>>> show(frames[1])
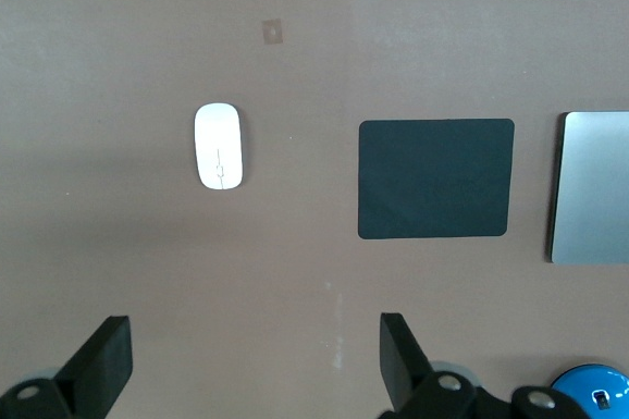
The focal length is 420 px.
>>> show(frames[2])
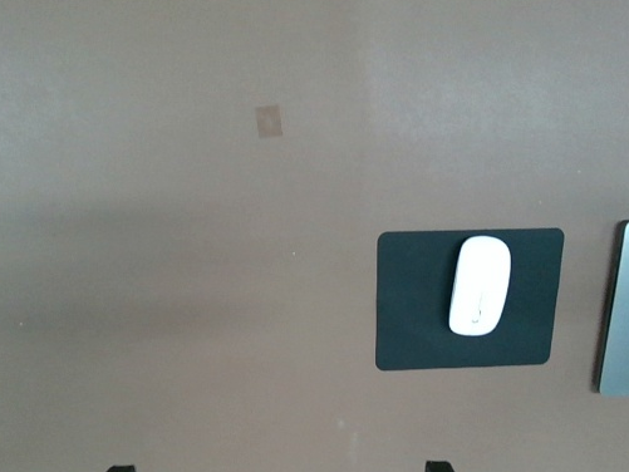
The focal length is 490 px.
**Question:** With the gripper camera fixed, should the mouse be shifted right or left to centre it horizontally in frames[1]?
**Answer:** right

